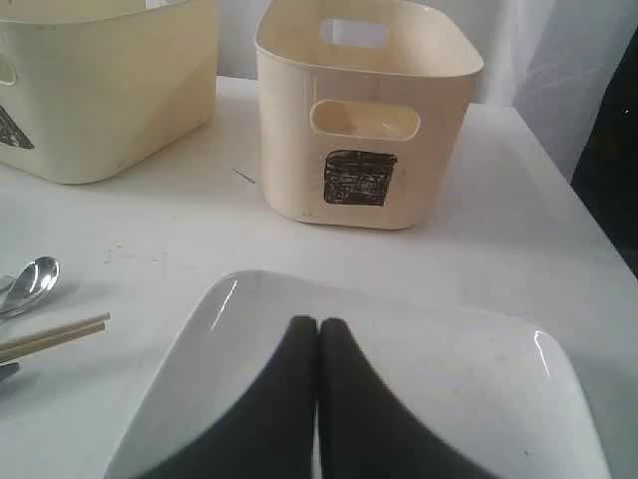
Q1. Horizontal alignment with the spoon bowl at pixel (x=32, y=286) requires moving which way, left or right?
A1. Left, that's it.

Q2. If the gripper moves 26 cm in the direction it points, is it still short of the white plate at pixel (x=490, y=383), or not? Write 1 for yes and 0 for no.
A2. 0

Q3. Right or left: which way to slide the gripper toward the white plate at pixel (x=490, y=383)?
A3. Right!

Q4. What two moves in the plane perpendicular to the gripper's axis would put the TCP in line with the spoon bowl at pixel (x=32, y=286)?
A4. The in-plane displacement from the gripper axis to the spoon bowl at pixel (x=32, y=286) amounts to 20.3 cm to the left and 9.8 cm down.

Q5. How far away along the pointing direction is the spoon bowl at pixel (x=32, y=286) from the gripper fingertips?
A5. 21.9 cm from the fingertips.

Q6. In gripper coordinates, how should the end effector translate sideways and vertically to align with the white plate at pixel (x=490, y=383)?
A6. Move the gripper 11.4 cm to the right and 13.9 cm down.

